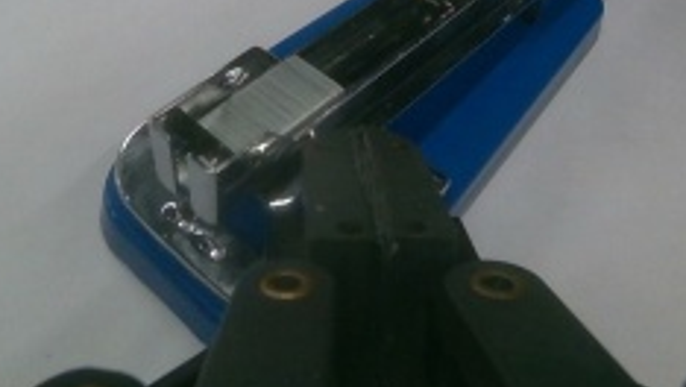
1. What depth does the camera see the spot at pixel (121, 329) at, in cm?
about 11.5 centimeters
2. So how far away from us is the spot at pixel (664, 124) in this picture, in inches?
about 6.3 inches
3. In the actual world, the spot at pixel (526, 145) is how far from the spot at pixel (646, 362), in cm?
about 5.1 centimeters
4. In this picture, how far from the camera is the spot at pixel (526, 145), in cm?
about 15.0 centimeters
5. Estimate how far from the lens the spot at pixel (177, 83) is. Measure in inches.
about 5.9 inches
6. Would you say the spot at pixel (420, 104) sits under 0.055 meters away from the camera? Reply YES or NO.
NO
